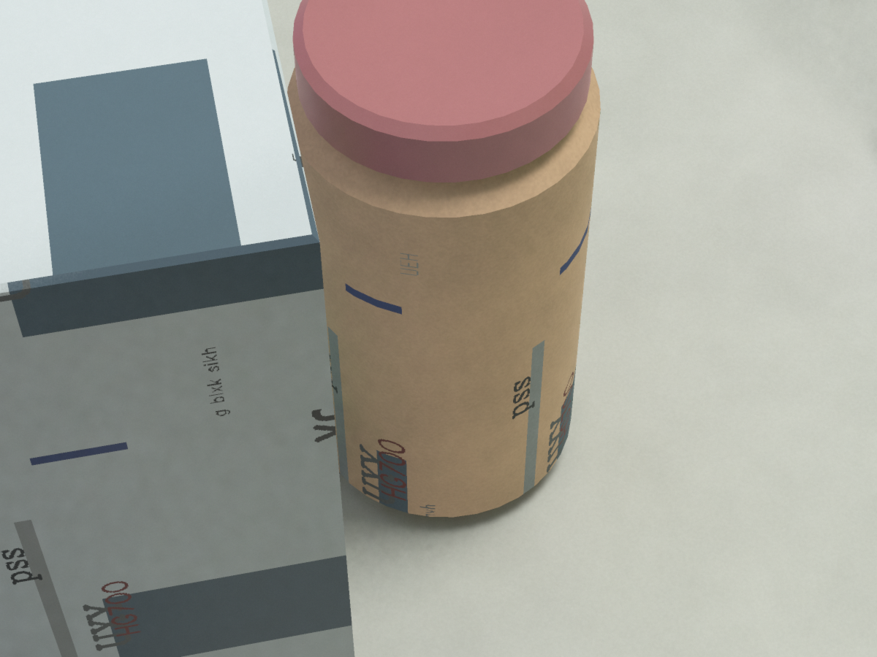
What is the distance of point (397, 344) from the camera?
377 millimetres

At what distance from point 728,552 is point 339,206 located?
0.453 ft

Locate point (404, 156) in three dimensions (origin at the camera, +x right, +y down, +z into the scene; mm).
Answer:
(-6, -31, 335)

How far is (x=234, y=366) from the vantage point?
24.3 cm

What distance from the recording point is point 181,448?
0.255 meters

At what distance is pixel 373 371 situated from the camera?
389 millimetres

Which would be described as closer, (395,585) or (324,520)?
(324,520)

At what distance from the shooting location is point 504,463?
0.416 metres

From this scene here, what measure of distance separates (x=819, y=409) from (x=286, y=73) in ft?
0.589

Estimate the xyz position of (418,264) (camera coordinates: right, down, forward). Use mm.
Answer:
(-4, -12, 355)

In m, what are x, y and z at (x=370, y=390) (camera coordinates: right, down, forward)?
(-0.014, 0.013, 0.395)

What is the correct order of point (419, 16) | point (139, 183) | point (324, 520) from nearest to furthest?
1. point (139, 183)
2. point (324, 520)
3. point (419, 16)

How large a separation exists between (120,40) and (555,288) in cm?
14.9

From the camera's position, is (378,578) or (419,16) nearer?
(419,16)

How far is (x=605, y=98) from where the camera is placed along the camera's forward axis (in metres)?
0.518

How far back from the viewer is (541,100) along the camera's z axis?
334 millimetres

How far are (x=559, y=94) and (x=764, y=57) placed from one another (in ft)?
0.678

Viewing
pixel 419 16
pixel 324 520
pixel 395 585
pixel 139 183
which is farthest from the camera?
pixel 395 585

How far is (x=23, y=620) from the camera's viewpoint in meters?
0.283

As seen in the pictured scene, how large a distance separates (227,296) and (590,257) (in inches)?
10.25

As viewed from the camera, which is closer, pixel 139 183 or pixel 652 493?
pixel 139 183

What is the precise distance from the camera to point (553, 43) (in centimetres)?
34.3

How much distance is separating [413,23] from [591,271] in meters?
0.147
